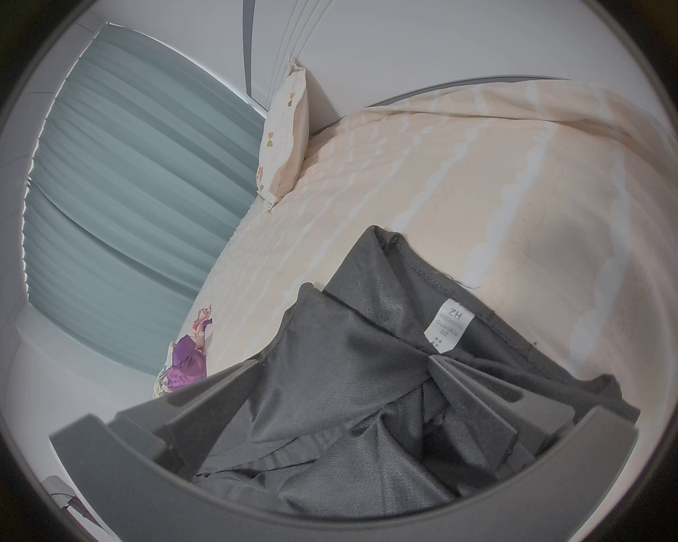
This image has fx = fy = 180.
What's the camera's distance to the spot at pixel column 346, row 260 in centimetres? About 16.6cm.
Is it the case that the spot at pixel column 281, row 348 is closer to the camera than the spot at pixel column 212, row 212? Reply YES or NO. YES.
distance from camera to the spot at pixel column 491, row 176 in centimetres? About 11.3cm.
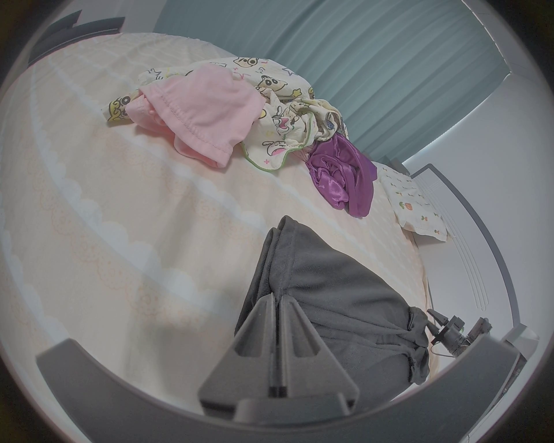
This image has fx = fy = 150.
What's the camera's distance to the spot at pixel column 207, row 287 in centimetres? About 9.3cm.
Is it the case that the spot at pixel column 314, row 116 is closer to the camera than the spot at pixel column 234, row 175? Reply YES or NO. NO.
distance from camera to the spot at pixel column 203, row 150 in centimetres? About 12.3cm.
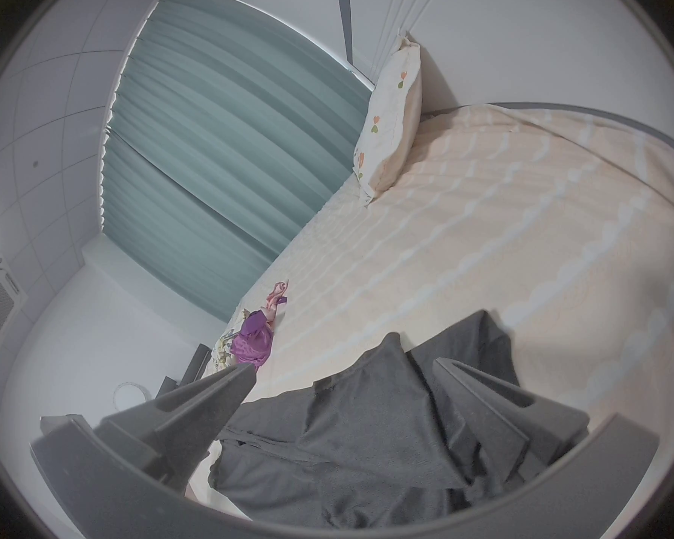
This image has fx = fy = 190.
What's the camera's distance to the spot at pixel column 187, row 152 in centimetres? About 124.9cm.
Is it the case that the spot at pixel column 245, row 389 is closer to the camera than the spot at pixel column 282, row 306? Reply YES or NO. YES.
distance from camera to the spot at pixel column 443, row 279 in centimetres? About 19.8cm.
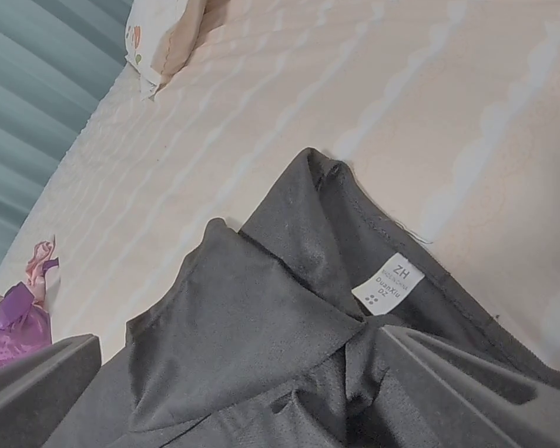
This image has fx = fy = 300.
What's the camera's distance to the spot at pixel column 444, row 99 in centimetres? About 17.2cm.
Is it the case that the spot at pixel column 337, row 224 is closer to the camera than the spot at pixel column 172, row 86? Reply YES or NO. YES.
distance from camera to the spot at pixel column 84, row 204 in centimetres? About 53.4cm.
